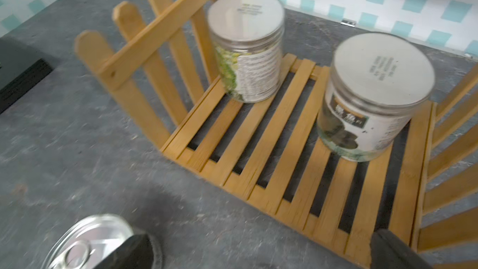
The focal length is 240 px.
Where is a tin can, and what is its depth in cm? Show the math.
Position in the image: (247, 14)
Edge pixels: (213, 44), (282, 47)
Size in pixels = √((282 − 213)² + (47 − 44)²) = 69 px
Real size ≈ 7.6 cm
Distance = focal length × real size ÷ size in pixels = 240 × 7.6 ÷ 69 = 26.4 cm
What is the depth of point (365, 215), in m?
0.239
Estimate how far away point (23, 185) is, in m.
0.292
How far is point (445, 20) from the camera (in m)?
0.391
